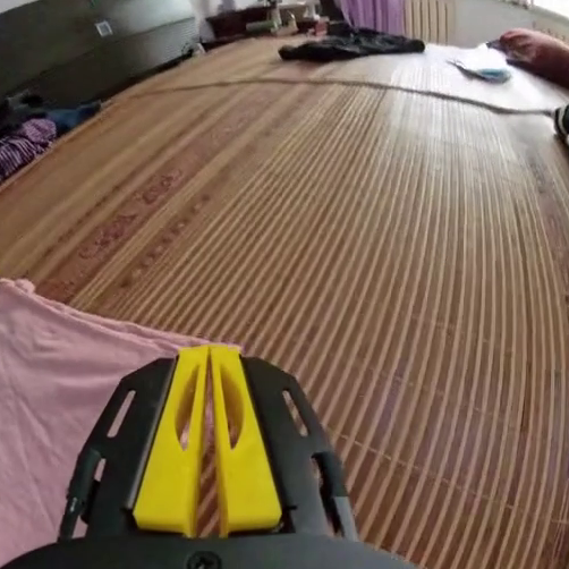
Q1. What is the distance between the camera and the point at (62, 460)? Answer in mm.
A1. 223 mm.

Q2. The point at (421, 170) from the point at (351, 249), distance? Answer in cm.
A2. 23 cm.

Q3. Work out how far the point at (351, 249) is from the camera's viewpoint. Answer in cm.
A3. 40 cm.

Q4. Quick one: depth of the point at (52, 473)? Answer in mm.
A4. 213 mm.

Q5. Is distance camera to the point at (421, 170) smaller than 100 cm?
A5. Yes.

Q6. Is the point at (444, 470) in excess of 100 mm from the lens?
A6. Yes.

